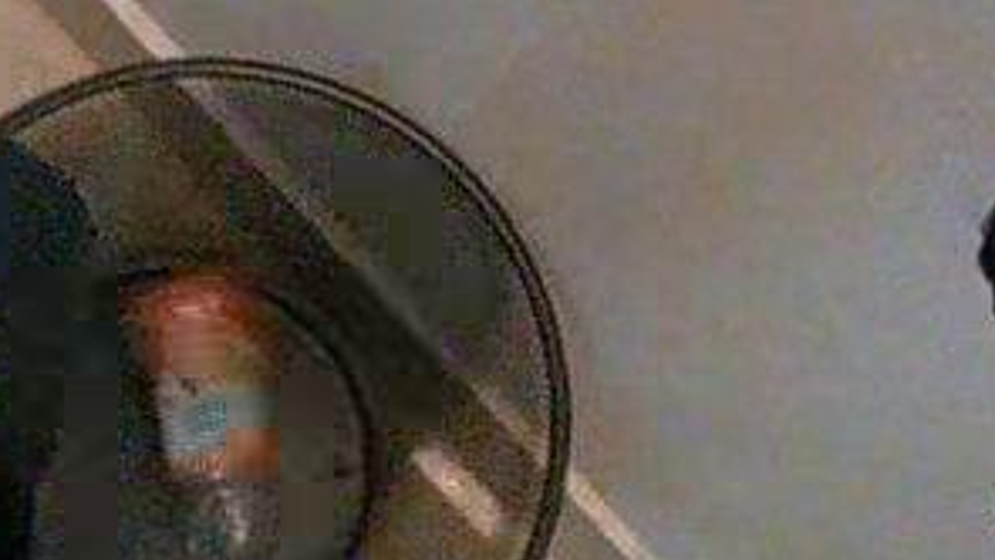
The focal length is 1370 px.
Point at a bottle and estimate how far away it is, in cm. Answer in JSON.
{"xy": [197, 325], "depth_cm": 73.0}
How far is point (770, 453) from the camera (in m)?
0.527
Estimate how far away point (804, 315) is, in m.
0.453
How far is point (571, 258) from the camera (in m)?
0.533
